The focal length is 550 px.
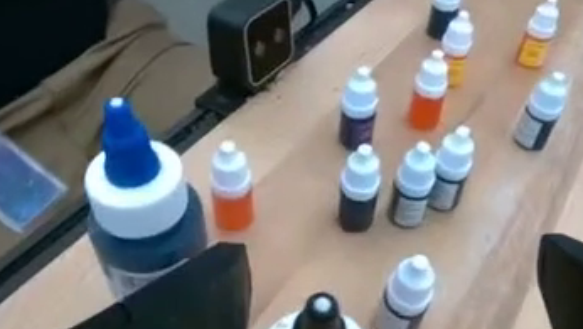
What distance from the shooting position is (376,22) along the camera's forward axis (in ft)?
1.292

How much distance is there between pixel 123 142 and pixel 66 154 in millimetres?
495

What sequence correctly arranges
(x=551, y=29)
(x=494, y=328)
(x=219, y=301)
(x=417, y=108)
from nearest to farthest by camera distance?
(x=219, y=301), (x=494, y=328), (x=417, y=108), (x=551, y=29)

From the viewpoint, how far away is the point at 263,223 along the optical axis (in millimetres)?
269

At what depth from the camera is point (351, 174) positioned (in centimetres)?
24.4

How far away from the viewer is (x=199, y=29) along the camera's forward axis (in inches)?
68.08

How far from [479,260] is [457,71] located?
5.22 inches

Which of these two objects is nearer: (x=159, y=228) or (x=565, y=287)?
(x=565, y=287)

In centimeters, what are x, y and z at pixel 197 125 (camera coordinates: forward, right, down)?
(31.7, -5.2, -2.2)

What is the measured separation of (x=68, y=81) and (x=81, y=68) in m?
0.023

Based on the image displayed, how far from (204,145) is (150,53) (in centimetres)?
41.6

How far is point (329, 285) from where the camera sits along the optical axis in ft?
0.807

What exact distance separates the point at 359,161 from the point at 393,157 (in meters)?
0.067

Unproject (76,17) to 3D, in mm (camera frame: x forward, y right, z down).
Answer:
(637, -238, -164)

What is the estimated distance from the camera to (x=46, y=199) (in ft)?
1.862

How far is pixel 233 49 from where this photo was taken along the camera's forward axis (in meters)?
0.305

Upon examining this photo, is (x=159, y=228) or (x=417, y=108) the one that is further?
(x=417, y=108)

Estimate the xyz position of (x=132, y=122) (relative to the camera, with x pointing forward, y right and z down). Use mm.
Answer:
(148, -41, -11)

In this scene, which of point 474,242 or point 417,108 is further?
point 417,108

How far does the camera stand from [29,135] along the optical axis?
59.4 cm

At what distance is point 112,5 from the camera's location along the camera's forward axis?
750 mm

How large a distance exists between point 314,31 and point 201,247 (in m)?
0.241

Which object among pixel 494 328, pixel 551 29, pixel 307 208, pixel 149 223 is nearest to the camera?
pixel 149 223
